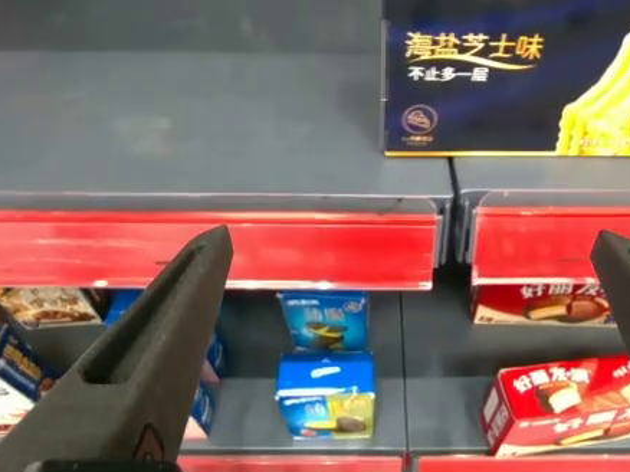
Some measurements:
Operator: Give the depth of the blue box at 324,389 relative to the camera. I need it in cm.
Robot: 47.4 cm from the camera.
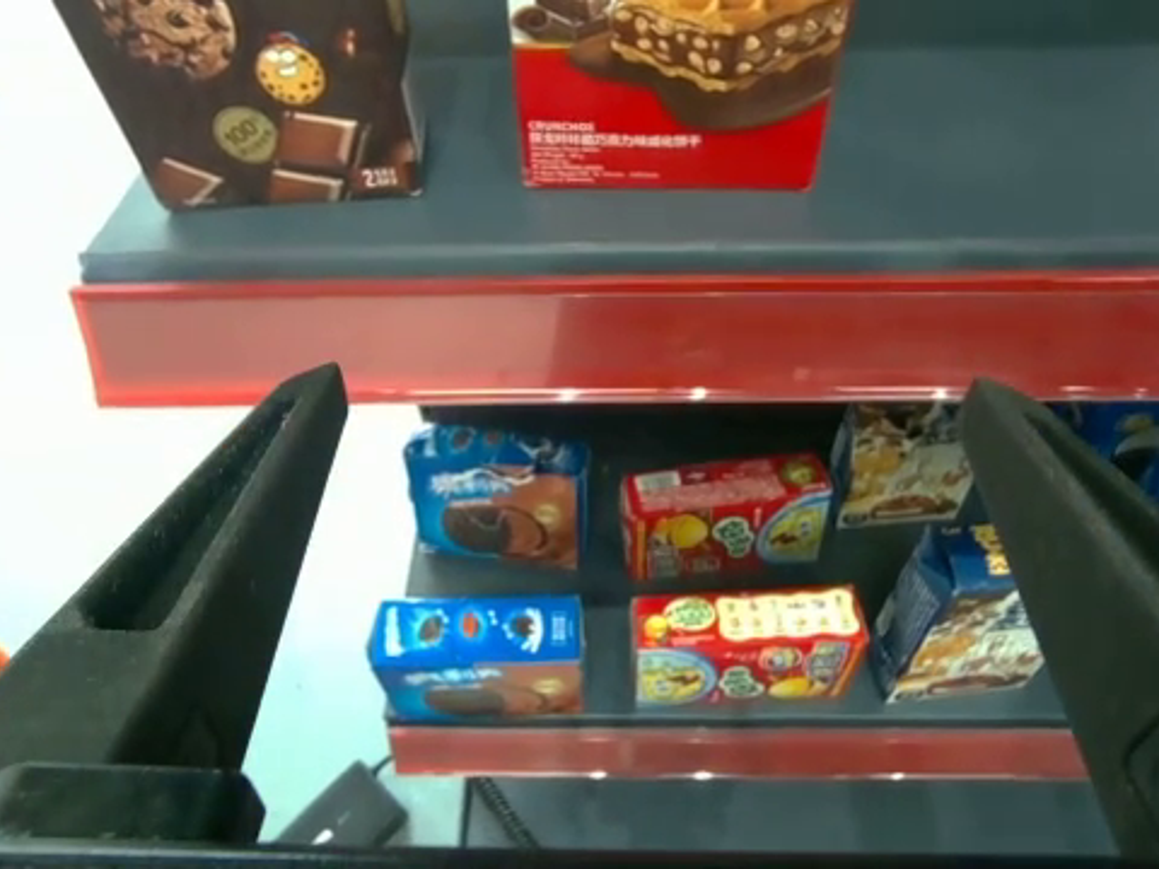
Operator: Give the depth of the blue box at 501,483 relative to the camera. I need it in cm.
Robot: 58.2 cm from the camera.
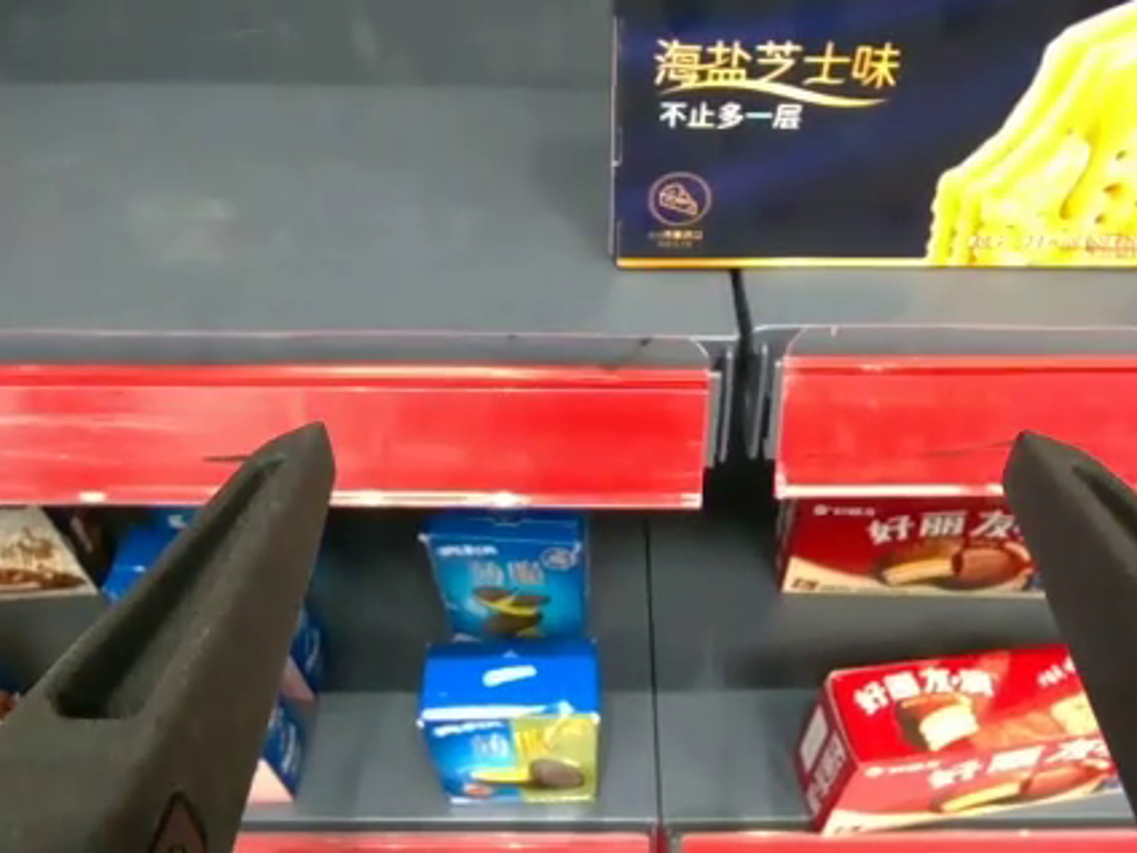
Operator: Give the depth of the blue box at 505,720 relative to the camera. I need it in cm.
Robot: 48.2 cm from the camera.
